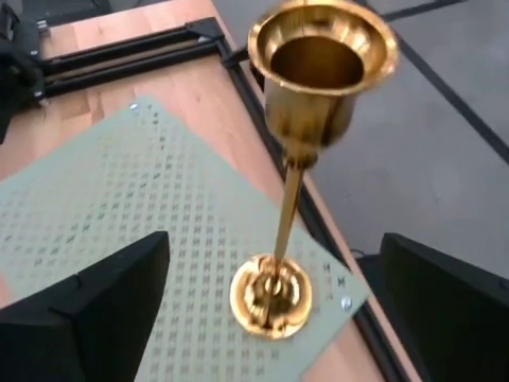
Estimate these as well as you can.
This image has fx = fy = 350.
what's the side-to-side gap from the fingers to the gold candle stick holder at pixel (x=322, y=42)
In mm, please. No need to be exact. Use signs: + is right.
9

